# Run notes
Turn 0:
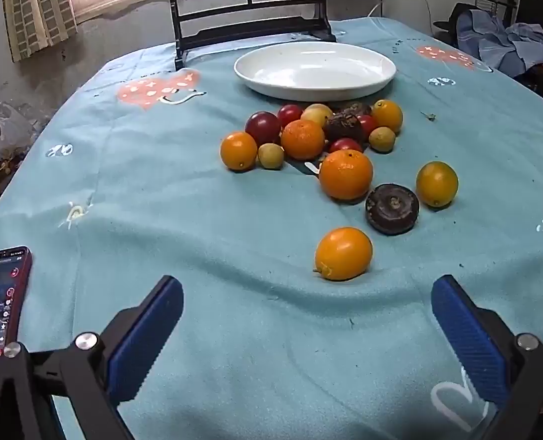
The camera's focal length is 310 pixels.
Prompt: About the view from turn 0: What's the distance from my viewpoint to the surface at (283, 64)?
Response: Approximately 0.498m.

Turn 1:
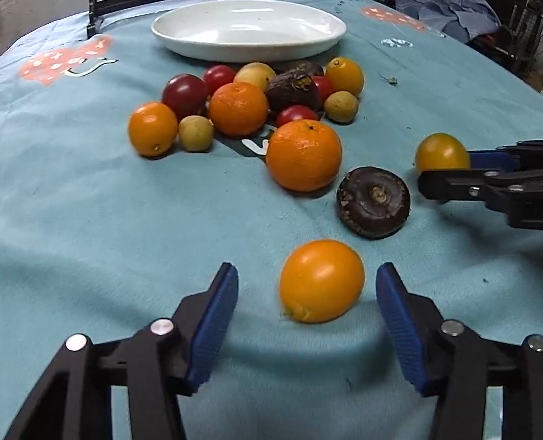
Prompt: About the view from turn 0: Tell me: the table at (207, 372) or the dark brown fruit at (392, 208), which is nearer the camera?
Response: The table.

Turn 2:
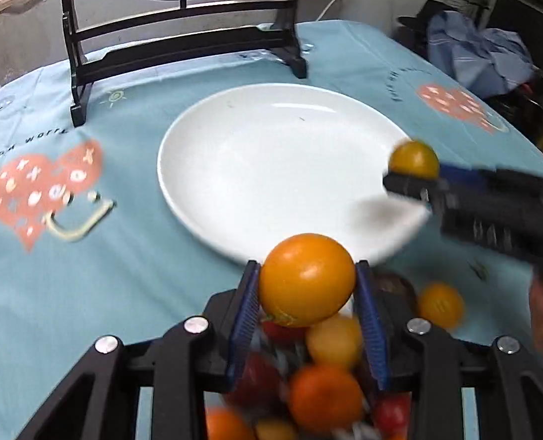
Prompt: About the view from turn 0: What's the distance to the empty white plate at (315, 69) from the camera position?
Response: Approximately 0.472m.

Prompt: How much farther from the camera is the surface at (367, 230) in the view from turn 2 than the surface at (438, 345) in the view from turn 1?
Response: 0.182m.

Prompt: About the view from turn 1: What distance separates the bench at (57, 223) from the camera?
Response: Approximately 0.163m.

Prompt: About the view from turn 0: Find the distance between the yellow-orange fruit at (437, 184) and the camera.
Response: Approximately 0.222m.

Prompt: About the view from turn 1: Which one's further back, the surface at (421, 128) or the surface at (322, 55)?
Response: The surface at (322, 55).

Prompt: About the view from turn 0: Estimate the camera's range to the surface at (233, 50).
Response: Approximately 0.606m.

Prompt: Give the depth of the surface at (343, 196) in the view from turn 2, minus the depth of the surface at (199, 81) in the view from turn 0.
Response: -0.199m.

